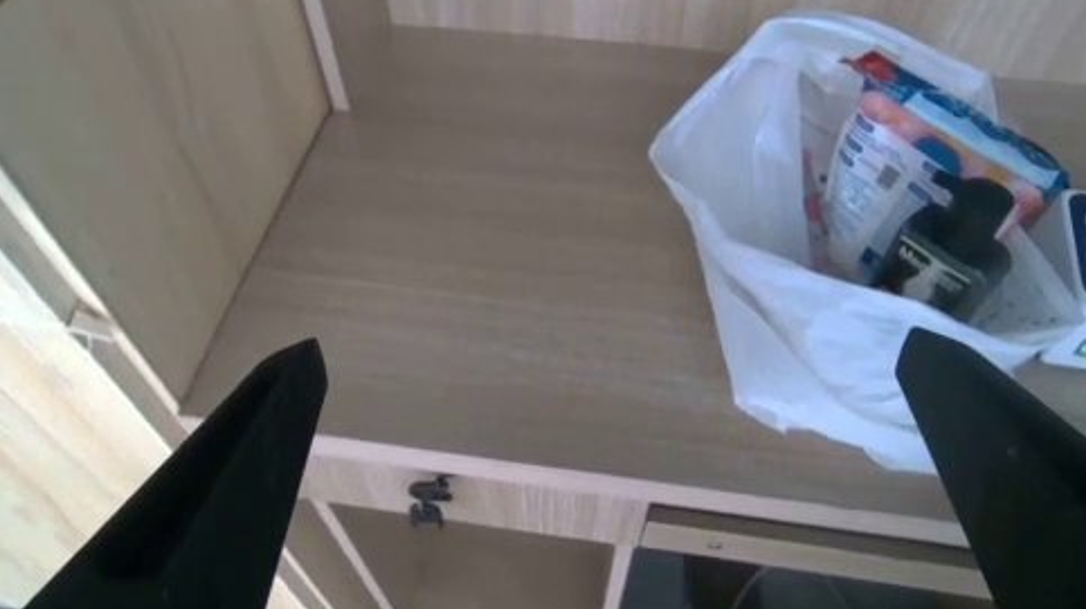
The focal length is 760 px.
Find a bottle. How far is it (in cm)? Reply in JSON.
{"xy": [947, 257], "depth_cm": 43.3}
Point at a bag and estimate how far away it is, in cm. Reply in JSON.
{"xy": [812, 329], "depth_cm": 42.7}
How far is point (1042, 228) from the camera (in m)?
0.52
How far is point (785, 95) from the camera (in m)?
0.56
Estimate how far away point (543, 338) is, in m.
0.52
